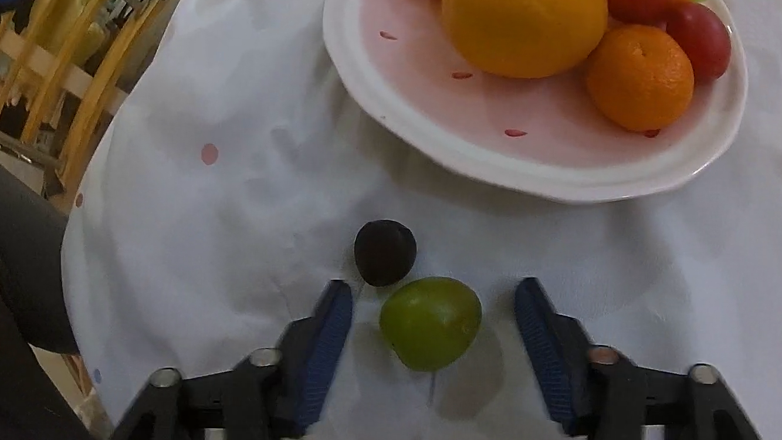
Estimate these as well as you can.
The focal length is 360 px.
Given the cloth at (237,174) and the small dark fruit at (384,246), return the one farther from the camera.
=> The cloth.
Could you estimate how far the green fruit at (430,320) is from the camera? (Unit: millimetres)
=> 105 mm.
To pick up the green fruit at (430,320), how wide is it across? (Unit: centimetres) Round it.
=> 3 cm.
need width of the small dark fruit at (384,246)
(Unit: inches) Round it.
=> 1 in.
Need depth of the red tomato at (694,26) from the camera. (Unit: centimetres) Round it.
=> 11 cm.
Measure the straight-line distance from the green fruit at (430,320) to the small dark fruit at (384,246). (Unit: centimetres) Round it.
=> 3 cm.
